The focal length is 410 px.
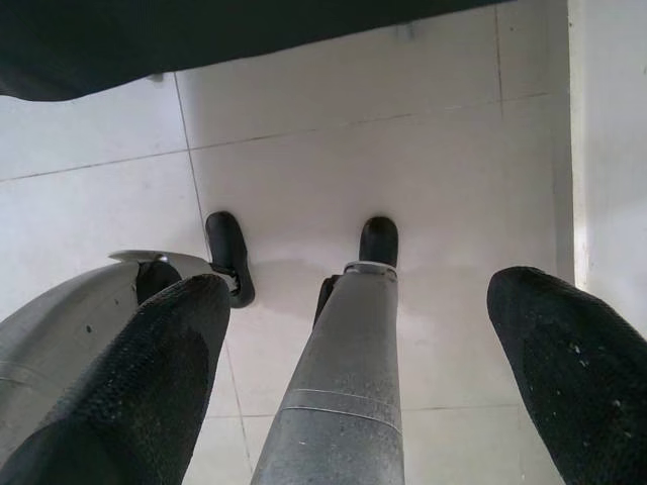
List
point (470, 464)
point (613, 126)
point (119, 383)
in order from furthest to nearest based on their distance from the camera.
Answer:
1. point (470, 464)
2. point (613, 126)
3. point (119, 383)

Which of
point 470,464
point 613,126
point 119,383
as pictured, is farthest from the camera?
point 470,464

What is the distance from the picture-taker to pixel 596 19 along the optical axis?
49.1 cm

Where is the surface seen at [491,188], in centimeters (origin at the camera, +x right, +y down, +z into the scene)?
(25.9, -8.0, 65.2)

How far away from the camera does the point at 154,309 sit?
0.252 ft

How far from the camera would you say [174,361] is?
2.83 inches

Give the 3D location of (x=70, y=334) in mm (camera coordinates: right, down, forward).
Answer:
(-188, 70, 297)

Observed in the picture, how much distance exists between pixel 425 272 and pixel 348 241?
5.40 inches

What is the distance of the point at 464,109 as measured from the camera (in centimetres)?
63.3

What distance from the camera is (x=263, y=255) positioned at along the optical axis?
2.323ft

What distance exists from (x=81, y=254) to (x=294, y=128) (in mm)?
453

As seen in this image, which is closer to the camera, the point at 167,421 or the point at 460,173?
the point at 167,421

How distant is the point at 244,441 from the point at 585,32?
2.815 feet

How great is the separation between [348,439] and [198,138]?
1.999 feet

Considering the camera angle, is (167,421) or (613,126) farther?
(613,126)

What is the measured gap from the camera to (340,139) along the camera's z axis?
0.657 m

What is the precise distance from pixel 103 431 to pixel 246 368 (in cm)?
74.4

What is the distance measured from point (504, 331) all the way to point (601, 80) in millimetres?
549

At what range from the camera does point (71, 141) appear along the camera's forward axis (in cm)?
70.2

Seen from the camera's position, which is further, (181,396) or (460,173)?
(460,173)

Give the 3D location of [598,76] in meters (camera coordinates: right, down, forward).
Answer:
(0.332, -0.200, 0.505)

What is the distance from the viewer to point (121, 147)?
695 millimetres

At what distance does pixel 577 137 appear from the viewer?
1.866 feet
